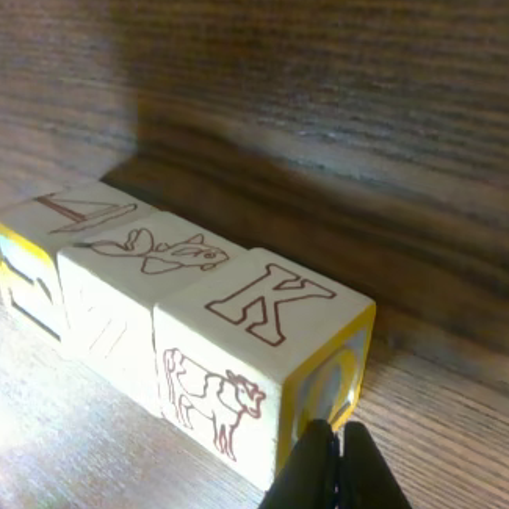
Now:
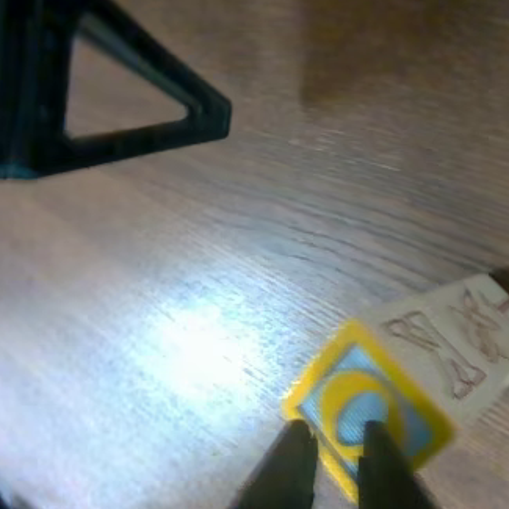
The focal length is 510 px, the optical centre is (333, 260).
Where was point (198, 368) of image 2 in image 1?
out of view
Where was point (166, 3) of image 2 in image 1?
out of view
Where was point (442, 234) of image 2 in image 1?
[25, 99]
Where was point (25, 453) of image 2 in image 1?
out of view
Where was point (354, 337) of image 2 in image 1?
moved
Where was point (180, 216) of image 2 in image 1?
out of view
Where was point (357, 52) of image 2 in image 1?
out of view
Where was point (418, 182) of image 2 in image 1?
out of view
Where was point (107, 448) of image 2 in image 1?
out of view
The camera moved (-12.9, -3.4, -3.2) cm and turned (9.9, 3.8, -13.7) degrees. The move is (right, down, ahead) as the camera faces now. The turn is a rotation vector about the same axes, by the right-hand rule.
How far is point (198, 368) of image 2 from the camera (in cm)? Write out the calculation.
Same point in image 1: out of view, so can't triangulate
Estimated depth ≈ 26.3 cm
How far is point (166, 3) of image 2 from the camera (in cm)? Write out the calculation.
Same point in image 1: out of view, so can't triangulate
Estimated depth ≈ 25.4 cm
